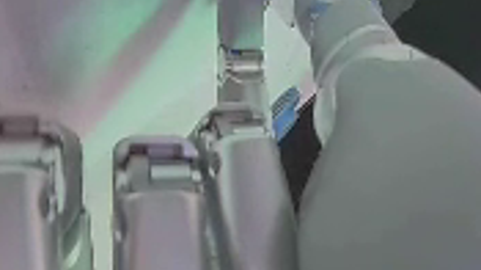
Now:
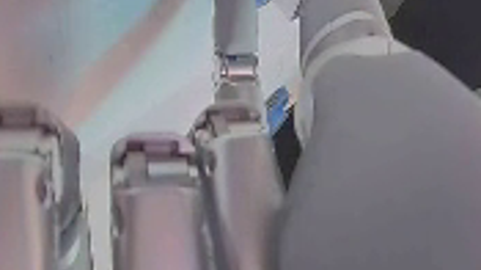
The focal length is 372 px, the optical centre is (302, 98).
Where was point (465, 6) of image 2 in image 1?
out of view
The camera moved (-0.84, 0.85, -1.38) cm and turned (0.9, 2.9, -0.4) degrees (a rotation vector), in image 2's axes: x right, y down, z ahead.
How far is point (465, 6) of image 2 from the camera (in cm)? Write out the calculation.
Match in image 1: out of view, so can't triangulate
Estimated depth ≈ 71.3 cm
